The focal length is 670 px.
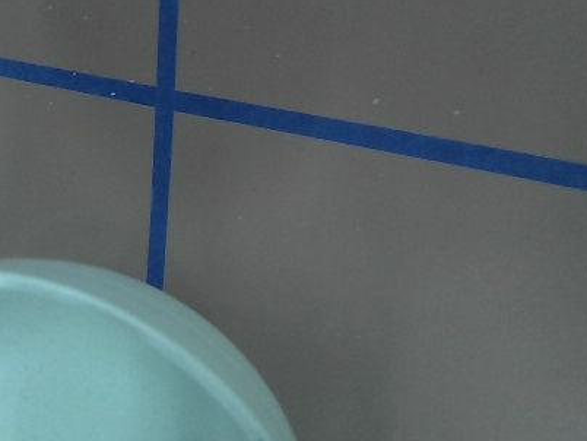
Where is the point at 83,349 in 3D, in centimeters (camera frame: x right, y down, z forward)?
(-5.9, 3.6, 18.9)

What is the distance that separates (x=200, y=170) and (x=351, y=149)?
0.074m

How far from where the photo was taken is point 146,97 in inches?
12.36

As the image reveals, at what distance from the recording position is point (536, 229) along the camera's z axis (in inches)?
10.63

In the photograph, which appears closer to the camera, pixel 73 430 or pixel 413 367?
pixel 73 430

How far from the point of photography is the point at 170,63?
11.99 inches

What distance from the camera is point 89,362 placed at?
0.624 ft

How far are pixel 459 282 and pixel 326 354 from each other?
72 mm

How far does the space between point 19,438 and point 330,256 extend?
154mm

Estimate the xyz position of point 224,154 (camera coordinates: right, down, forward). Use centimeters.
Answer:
(-3.2, -3.1, 30.8)

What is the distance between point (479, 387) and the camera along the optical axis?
298 millimetres

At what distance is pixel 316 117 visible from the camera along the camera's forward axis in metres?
0.288

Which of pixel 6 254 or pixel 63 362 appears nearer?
pixel 63 362

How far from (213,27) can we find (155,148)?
66 millimetres

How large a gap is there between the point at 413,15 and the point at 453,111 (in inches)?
1.61

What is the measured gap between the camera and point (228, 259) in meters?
0.323

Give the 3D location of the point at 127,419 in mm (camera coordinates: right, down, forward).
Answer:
(-47, 57, 193)

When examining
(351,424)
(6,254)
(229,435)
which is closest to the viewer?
(229,435)

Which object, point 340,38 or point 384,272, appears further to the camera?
point 384,272

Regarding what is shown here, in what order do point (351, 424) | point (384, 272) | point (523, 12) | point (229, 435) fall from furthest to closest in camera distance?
1. point (351, 424)
2. point (384, 272)
3. point (523, 12)
4. point (229, 435)

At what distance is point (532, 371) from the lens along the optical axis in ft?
0.942

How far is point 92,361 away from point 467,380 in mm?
173

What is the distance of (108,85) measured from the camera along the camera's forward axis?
319 mm
